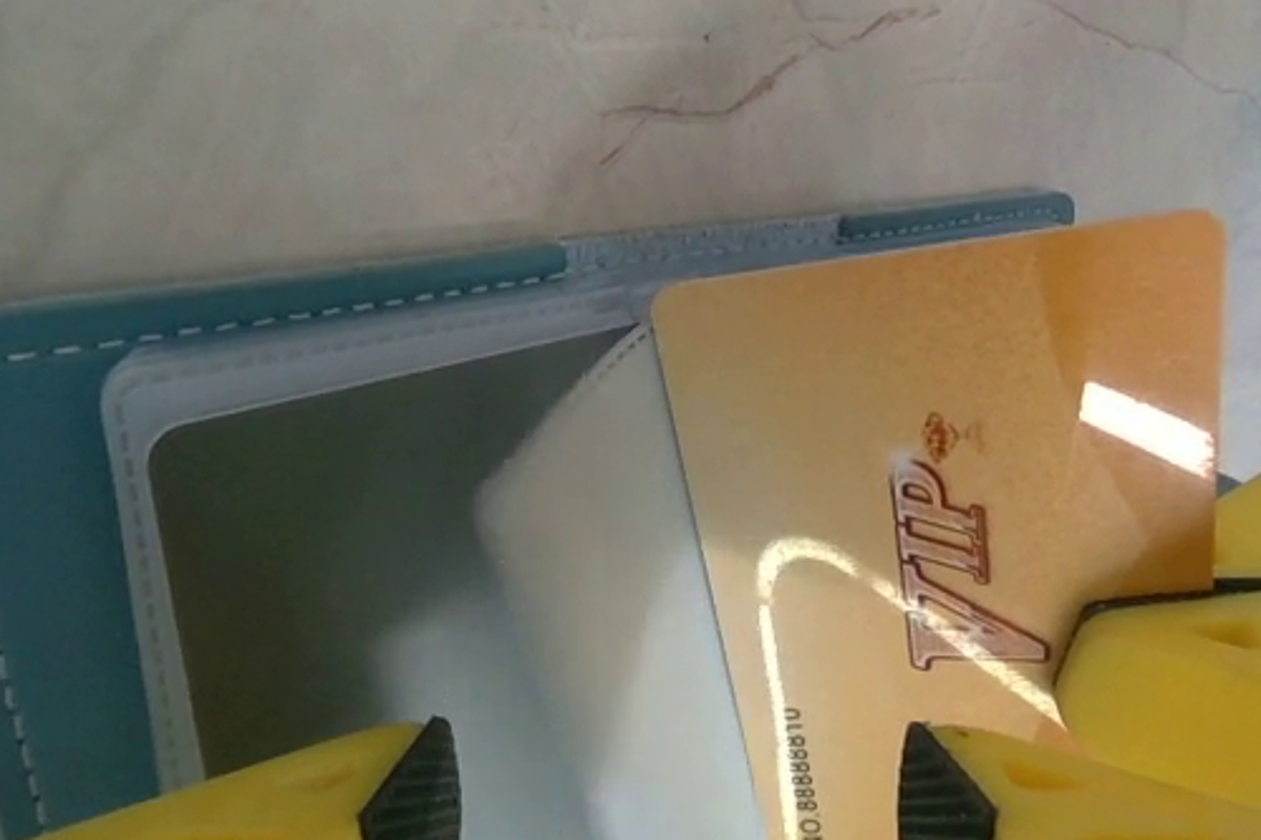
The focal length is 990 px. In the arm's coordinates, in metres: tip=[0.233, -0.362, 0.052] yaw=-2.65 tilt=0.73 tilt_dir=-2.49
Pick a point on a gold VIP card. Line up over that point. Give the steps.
Gold VIP card: pixel (964, 525)
Going straight down, the gripper lands at: (505, 642)
Gap right in the image ~ 0.036 m
Gap up in the image ~ 0.016 m
Image right, in the arm's axes = (cos(yaw), sin(yaw)) = (cos(-2.65), sin(-2.65)) = (-0.882, -0.472)
Image up, in the arm's axes = (-sin(yaw), cos(yaw)) = (0.472, -0.882)
Move = gap right * image right + gap up * image up = 0.036 * (-0.882, -0.472) + 0.016 * (0.472, -0.882) = (-0.024, -0.031) m
Goal = tip + move = (0.233, -0.362) + (-0.024, -0.031) = (0.209, -0.393) m
Length of the move = sqrt((-0.024)**2 + (-0.031)**2) = 0.039 m
Lined up before the move (within 0.02 m)? 0.039 >= 0.02, so no
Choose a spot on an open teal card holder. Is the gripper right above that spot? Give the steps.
Open teal card holder: pixel (6, 525)
Going straight down, the gripper lands at: (505, 642)
Gap right in the image ~ -0.043 m
Gap up in the image ~ 0.029 m
Image right, in the arm's axes = (cos(yaw), sin(yaw)) = (cos(-2.65), sin(-2.65)) = (-0.882, -0.472)
Image up, in the arm's axes = (-sin(yaw), cos(yaw)) = (0.472, -0.882)
Move = gap right * image right + gap up * image up = -0.043 * (-0.882, -0.472) + 0.029 * (0.472, -0.882) = (0.052, -0.005) m
Goal = tip + move = (0.233, -0.362) + (0.052, -0.005) = (0.285, -0.367) m
Length of the move = sqrt(0.052**2 + (-0.005)**2) = 0.052 m
Lined up (within 0.02 m)? 0.052 >= 0.02, so no
